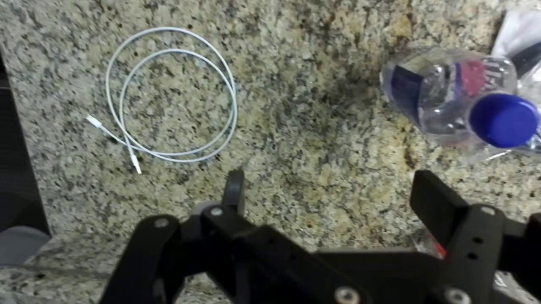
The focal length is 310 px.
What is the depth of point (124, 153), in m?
0.416
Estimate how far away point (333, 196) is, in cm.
40.9
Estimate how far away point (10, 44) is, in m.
0.375
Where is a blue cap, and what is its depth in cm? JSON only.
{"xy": [504, 115], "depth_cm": 17.4}
